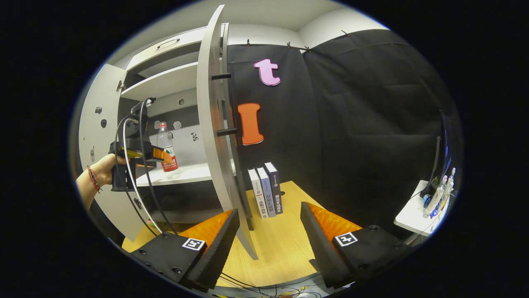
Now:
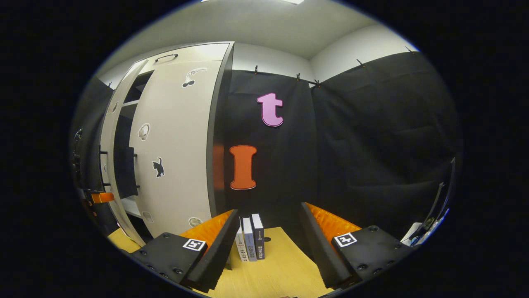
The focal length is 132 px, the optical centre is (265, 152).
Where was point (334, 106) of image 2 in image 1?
[326, 66]
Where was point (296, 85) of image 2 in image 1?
[288, 51]
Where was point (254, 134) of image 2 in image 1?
[256, 93]
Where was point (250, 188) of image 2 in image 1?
[259, 142]
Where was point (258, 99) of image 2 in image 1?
[255, 65]
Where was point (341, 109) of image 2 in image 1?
[333, 68]
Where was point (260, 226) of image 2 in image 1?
[275, 170]
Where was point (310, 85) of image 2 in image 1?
[302, 51]
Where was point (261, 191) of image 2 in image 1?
[269, 143]
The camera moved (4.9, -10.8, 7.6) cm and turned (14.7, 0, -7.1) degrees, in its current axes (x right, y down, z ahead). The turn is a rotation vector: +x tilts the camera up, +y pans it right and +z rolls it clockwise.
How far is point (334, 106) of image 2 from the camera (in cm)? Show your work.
In image 1: (326, 66)
Lens distortion: too large to triangulate
Depth by eye ~ 87.7 cm
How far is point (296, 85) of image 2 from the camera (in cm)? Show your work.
In image 1: (288, 51)
Lens distortion: too large to triangulate
Depth by eye ~ 101.5 cm
